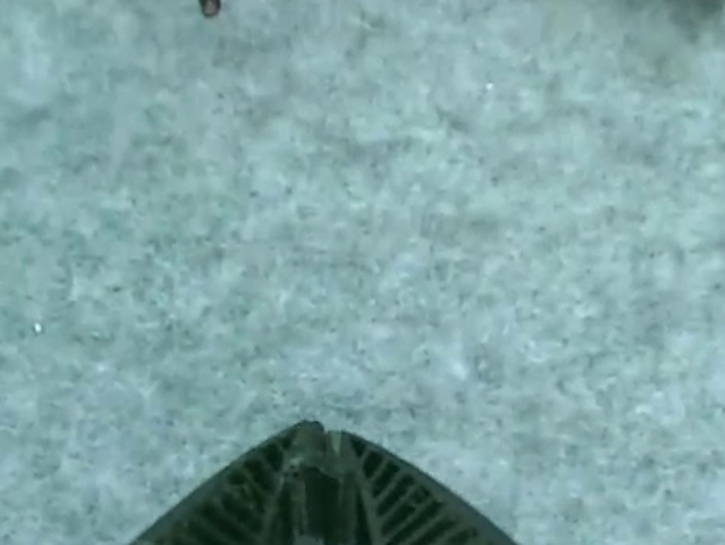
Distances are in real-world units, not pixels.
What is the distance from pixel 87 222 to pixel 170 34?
0.120 feet

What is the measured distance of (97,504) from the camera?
125 mm

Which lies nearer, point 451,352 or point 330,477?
point 330,477

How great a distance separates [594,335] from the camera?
12.5 centimetres

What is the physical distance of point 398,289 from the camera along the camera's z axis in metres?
0.126

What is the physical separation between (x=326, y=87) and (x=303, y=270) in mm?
33

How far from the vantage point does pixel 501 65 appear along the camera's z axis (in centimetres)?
12.9

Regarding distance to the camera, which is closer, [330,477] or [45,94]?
[330,477]

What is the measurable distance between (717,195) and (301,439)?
0.277ft

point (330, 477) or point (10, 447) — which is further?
point (10, 447)

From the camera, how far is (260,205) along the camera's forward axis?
12.8 centimetres

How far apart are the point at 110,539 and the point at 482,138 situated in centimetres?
9.6

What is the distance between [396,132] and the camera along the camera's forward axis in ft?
0.421

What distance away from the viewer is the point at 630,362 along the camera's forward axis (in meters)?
0.124

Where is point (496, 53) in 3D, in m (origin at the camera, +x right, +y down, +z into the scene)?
(0.024, -0.039, 0.129)

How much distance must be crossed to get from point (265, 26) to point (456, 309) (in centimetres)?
6.1

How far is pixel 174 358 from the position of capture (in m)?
0.126

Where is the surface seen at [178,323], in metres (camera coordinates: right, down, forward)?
(-0.032, 0.009, 0.127)

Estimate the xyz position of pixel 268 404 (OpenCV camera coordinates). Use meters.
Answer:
(-0.017, 0.023, 0.125)

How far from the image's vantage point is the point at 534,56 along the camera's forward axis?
129 mm

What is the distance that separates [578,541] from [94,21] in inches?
4.94
